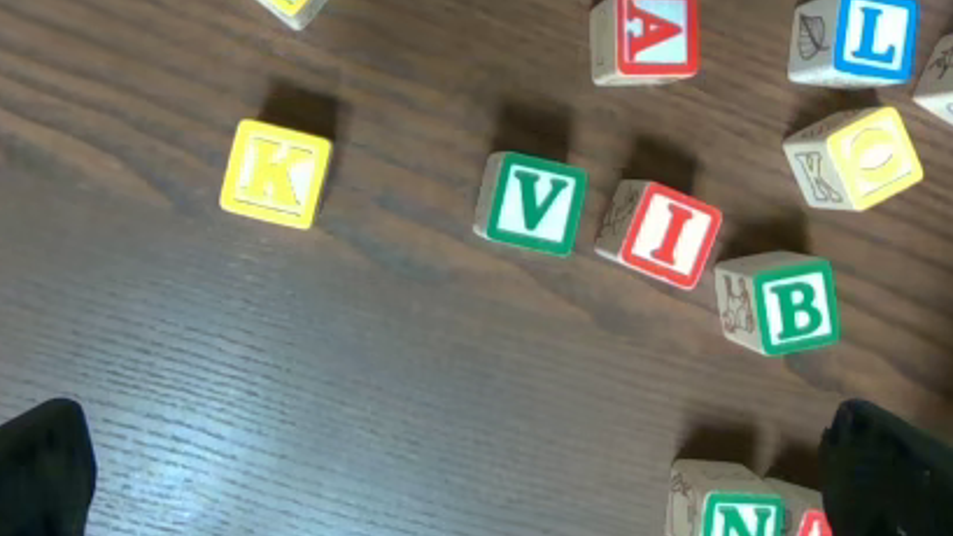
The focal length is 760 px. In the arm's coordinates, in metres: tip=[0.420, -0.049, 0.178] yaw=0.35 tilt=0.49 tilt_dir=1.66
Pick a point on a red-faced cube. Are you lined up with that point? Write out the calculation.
Red-faced cube: pixel (644, 22)
Going straight down, the gripper lands at: (377, 280)
Gap right in the picture ~ 0.088 m
Gap up in the picture ~ 0.090 m
Picture right, in the arm's axes = (cos(yaw), sin(yaw)) = (cos(0.35), sin(0.35)) = (0.939, 0.343)
Picture up, in the arm's axes = (-sin(yaw), cos(yaw)) = (-0.343, 0.939)
Move = gap right * picture right + gap up * picture up = 0.088 * (0.939, 0.343) + 0.090 * (-0.343, 0.939) = (0.052, 0.115) m
Target = tip + move = (0.420, -0.049) + (0.052, 0.115) = (0.472, 0.066) m
Distance to move = sqrt(0.052**2 + 0.115**2) = 0.126 m
Lined up (within 0.02 m)? 0.126 >= 0.02, so no
